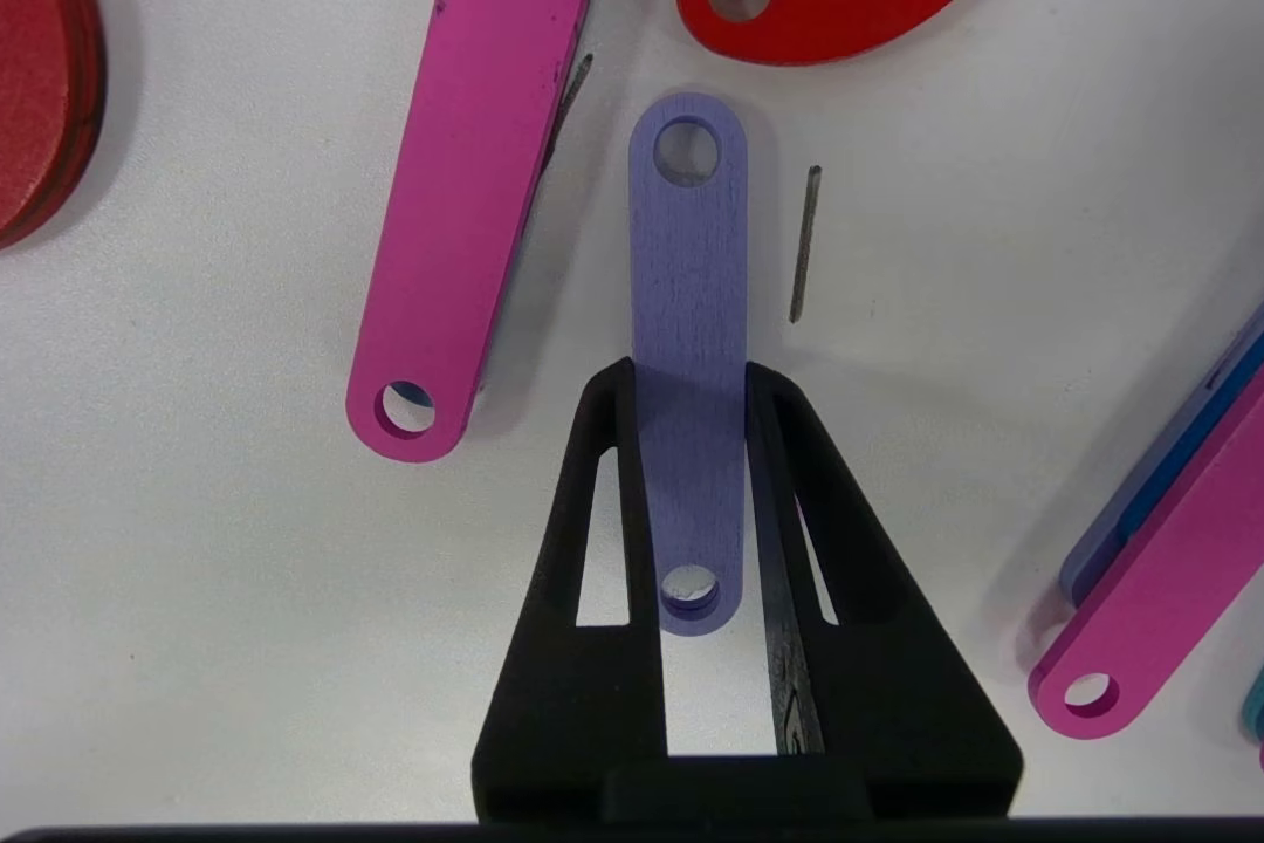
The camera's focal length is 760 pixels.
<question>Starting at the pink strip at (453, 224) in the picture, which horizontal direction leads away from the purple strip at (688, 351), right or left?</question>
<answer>left</answer>
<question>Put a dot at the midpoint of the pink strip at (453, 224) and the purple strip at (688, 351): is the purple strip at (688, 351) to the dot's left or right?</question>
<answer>right</answer>
